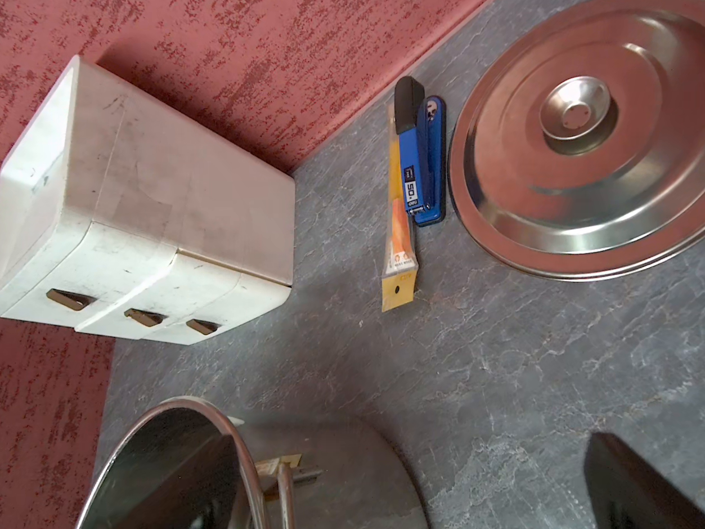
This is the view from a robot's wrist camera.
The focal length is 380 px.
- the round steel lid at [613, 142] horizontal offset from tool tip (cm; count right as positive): 16.6
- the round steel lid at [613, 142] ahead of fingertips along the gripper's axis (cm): 24.8
